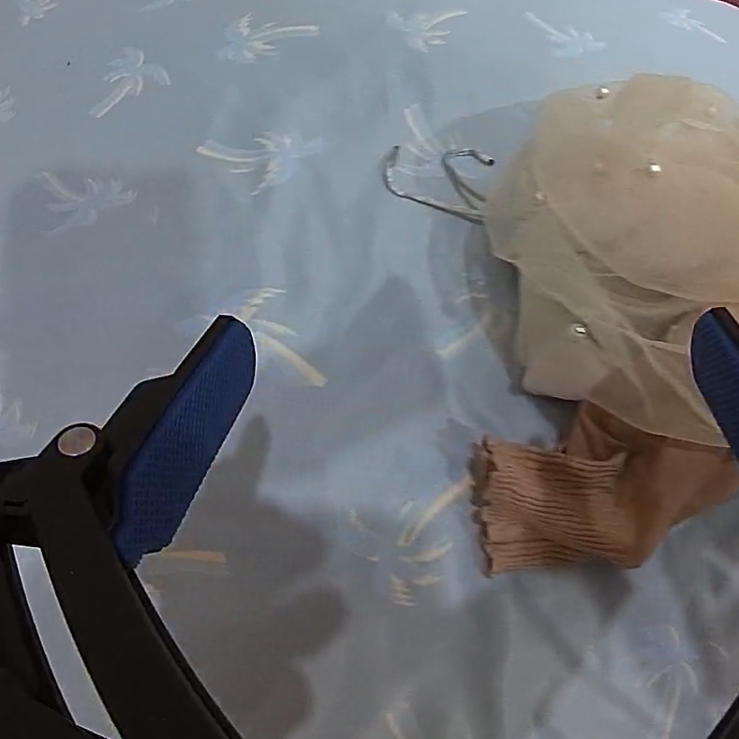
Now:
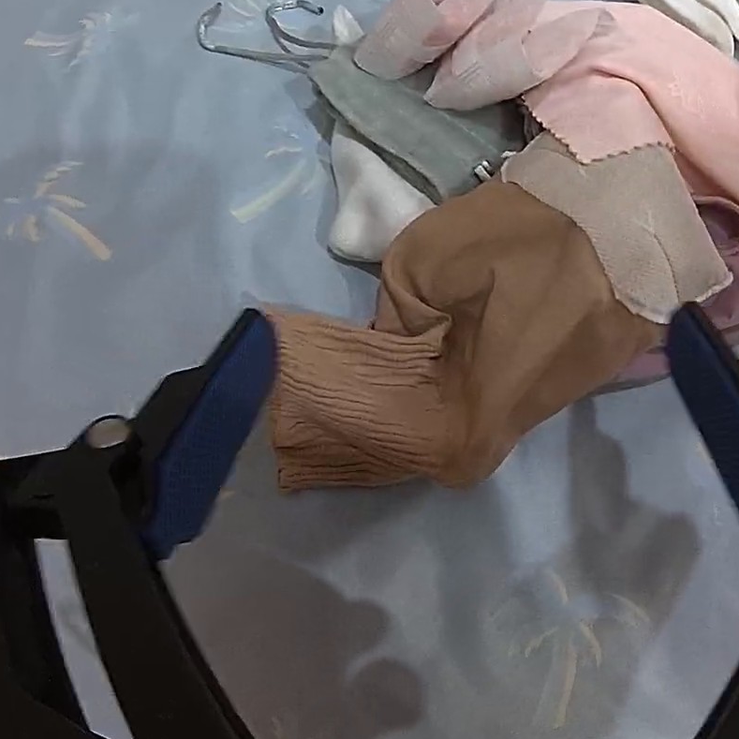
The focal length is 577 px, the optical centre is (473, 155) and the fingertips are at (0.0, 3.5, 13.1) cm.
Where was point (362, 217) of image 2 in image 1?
[557, 362]
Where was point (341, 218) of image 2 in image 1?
[537, 362]
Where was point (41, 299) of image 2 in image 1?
[256, 418]
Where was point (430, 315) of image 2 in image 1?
[614, 445]
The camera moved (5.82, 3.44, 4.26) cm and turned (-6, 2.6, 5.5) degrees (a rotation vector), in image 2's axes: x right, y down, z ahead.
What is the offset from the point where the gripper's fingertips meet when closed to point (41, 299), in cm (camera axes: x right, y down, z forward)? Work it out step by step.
Same point in image 1: (256, 418)
Lens distortion: too large to triangulate
Depth by eye ≈ 13.7 cm
Right of the camera ≈ -13.3 cm
Down from the camera ≈ 4.4 cm
From the fingertips = (right, down, depth) − fingertips = (-13.3, 4.4, 13.7) − (0.0, 3.5, 13.1) = (-13.3, 0.9, 0.6) cm
Would the fingertips close on that exact spot? no
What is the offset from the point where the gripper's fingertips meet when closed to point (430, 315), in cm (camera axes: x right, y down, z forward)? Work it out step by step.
Same point in image 1: (614, 445)
Lens distortion: too large to triangulate
Depth by eye ≈ 13.8 cm
Right of the camera = (x − centre x) × depth / focal length = (430 − 473) × 13.8 / 577 = -1.0 cm
Down from the camera = (y − centre y) × depth / focal length = (315 − 155) × 13.8 / 577 = 3.8 cm
From the fingertips = (right, down, depth) − fingertips = (-1.0, 3.8, 13.8) − (0.0, 3.5, 13.1) = (-1.0, 0.3, 0.7) cm
Would the fingertips close on that exact spot? maybe
